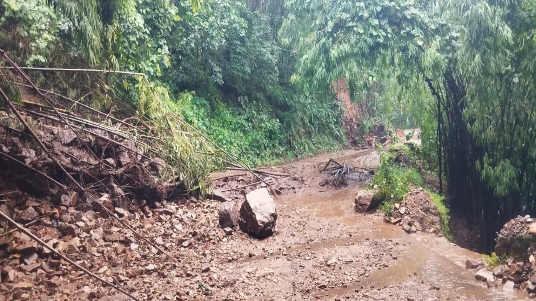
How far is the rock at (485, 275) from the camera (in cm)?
419.1
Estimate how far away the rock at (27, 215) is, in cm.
487.9
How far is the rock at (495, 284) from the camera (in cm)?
403.9
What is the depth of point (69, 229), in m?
4.938
